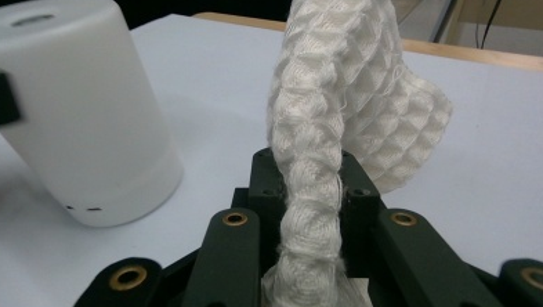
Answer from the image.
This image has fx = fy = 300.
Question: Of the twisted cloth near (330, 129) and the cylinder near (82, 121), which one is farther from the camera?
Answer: cylinder

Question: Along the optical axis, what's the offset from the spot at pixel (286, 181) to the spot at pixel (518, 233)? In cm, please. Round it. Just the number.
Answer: 8

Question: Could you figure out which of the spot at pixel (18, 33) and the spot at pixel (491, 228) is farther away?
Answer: spot at pixel (491, 228)

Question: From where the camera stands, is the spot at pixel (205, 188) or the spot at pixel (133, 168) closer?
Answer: spot at pixel (133, 168)

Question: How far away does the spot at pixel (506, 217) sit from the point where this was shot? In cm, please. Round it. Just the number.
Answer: 18

